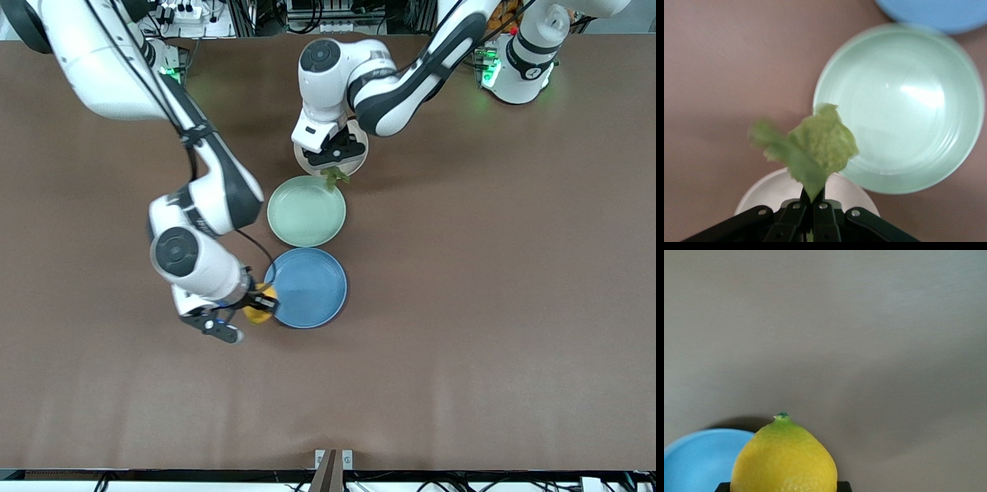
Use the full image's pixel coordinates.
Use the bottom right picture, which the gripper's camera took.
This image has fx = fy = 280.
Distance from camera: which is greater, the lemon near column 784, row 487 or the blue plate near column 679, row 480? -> the blue plate
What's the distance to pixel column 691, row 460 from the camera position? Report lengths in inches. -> ~10.1 inches
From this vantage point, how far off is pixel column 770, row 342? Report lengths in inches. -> ~10.1 inches
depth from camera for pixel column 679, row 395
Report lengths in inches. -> ~10.5 inches
